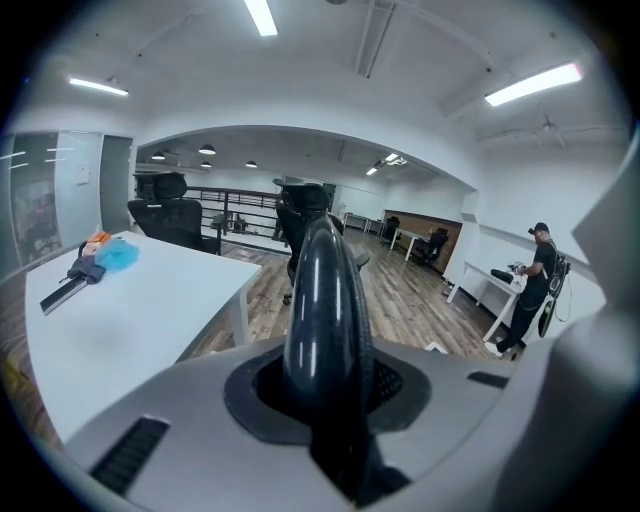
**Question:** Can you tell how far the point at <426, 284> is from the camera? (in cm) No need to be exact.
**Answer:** ~267 cm

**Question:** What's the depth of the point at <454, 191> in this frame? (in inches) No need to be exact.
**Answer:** ~117 in

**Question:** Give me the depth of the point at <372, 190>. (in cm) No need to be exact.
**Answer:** ~506 cm

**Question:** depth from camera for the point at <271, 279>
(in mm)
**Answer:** ~1844 mm

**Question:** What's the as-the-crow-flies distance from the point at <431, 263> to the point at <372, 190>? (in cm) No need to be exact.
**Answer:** ~318 cm

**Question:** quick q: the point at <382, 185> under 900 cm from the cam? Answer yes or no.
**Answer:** yes

